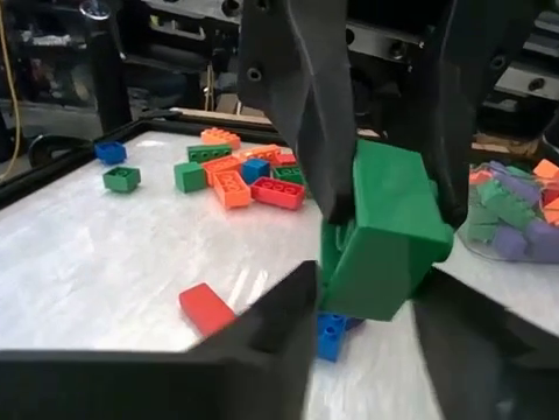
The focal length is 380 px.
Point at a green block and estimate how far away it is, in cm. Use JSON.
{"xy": [381, 240], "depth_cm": 8.0}
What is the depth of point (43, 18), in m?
1.836
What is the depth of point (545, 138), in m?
0.581
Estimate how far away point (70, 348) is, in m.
0.276
